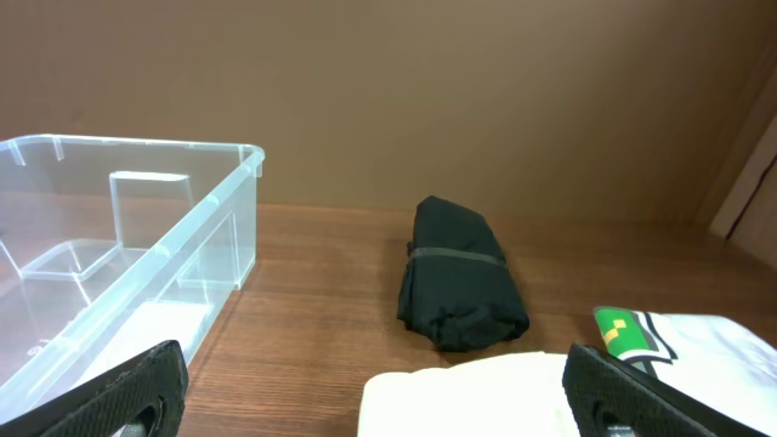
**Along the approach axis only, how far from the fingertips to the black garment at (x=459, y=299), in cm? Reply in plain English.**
The remaining forward travel before the fingers are even with the black garment at (x=459, y=299) is 22.0 centimetres.

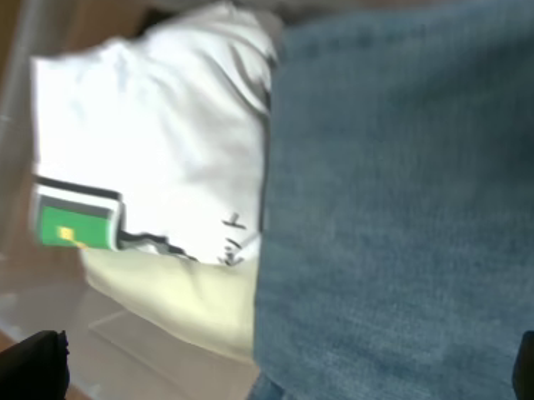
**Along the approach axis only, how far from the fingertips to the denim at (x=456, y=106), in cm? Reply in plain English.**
The remaining forward travel before the fingers are even with the denim at (x=456, y=106) is 12.8 centimetres.

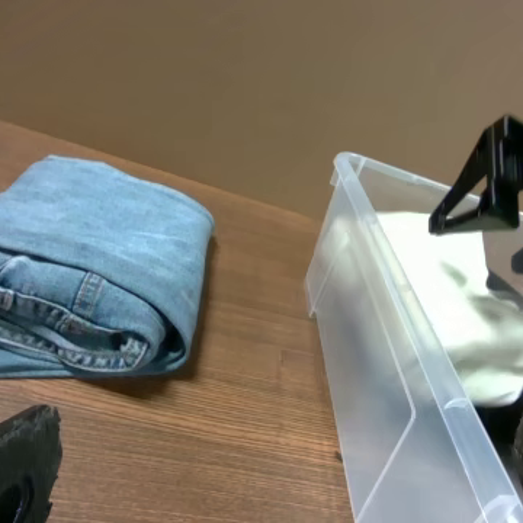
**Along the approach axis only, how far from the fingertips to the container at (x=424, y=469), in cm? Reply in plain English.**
The remaining forward travel before the fingers are even with the container at (x=424, y=469) is 8.2 centimetres.

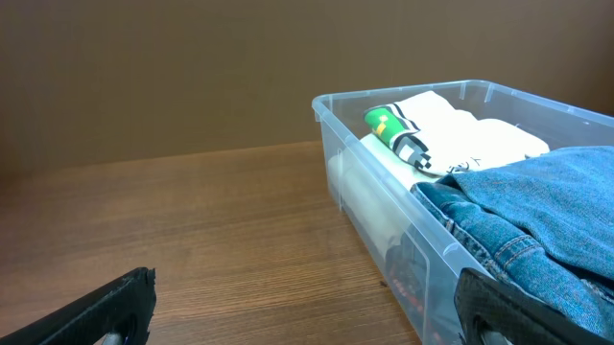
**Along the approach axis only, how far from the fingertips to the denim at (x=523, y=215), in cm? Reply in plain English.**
The remaining forward travel before the fingers are even with the denim at (x=523, y=215) is 10.4 centimetres.

